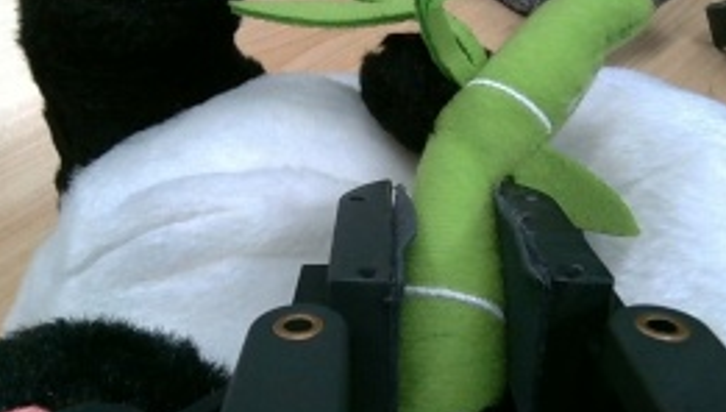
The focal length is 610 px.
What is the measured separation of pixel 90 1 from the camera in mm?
140

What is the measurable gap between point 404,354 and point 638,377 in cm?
3.6

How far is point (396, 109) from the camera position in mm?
158

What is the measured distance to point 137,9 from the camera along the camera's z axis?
5.65 inches

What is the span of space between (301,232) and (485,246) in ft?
0.121

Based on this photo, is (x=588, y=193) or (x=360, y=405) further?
(x=588, y=193)

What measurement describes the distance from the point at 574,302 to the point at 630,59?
0.923ft

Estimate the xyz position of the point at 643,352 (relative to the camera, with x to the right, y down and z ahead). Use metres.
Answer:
(0.032, 0.016, 0.066)

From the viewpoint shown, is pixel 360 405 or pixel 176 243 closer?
pixel 360 405

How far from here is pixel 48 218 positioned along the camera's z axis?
0.215 meters

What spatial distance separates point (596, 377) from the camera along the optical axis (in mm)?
77

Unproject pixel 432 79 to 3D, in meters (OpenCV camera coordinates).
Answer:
(0.018, -0.032, 0.154)

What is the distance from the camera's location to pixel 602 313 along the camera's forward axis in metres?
0.076

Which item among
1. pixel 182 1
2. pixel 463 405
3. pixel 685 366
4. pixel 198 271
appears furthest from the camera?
pixel 182 1

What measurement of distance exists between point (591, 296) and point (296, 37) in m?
0.243

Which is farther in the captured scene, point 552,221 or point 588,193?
point 588,193

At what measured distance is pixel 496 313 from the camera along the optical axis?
93mm

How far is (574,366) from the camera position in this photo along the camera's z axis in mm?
78

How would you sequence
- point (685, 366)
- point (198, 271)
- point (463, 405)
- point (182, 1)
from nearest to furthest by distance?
1. point (685, 366)
2. point (463, 405)
3. point (198, 271)
4. point (182, 1)

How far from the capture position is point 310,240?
117 mm

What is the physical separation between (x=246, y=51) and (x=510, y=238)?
0.712 feet

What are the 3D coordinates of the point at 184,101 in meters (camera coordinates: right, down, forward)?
(-0.047, -0.028, 0.164)

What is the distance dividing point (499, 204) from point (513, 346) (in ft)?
0.081
